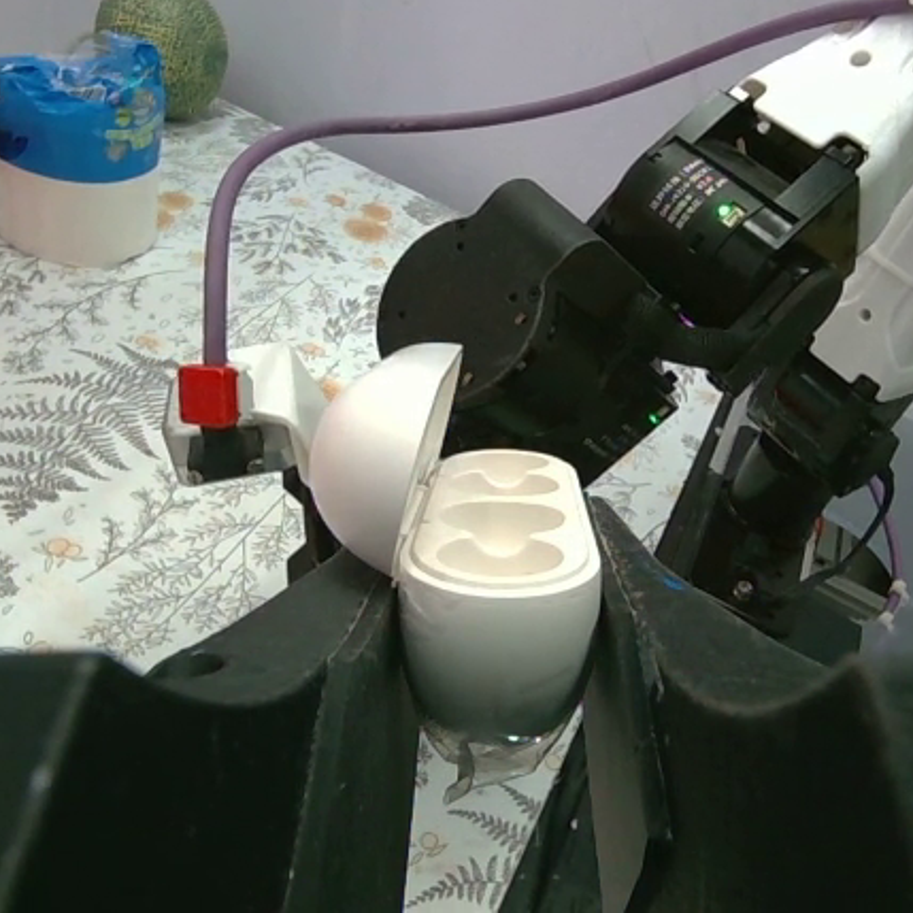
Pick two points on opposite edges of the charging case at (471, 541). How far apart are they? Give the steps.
Physical size ~ 4.9 cm
Opposite edges: (378, 364), (564, 715)
Apparent size = sqrt((564 - 378)**2 + (715 - 364)**2) = 397 px
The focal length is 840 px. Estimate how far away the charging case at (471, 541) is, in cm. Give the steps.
Distance from the camera = focal length * physical size / apparent size = 840 * 4.9 / 397 = 10.4 cm
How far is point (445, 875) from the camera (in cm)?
34.7
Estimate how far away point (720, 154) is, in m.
0.285
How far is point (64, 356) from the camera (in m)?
0.518
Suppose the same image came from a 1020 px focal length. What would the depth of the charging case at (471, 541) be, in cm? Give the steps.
Distance from the camera = focal length * physical size / apparent size = 1020 * 4.9 / 397 = 12.6 cm
